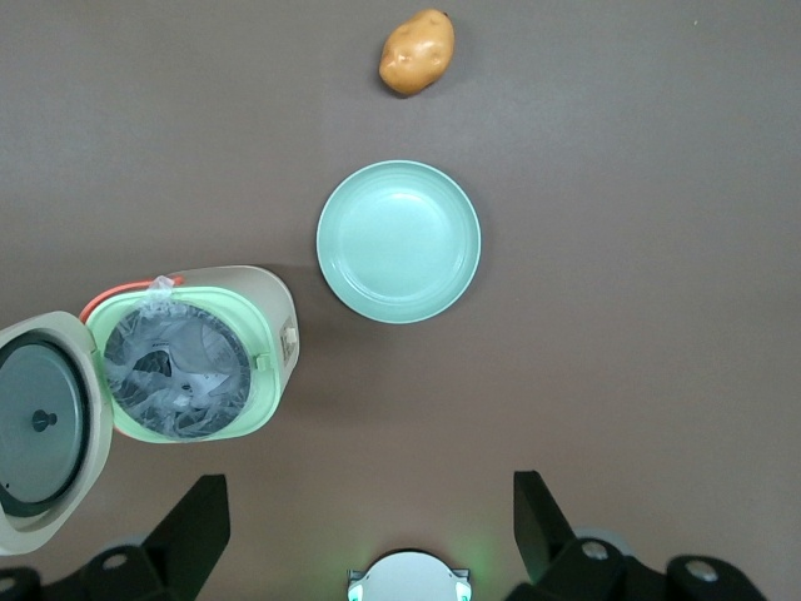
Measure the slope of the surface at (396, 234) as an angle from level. 1°
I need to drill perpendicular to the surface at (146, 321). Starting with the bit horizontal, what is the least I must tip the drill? 83°
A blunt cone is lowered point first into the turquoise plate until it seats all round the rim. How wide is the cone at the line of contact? 18 cm
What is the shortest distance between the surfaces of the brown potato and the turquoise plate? 7 cm
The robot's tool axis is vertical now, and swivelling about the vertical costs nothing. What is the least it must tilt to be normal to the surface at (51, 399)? 88°
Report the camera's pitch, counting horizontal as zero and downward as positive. 75°
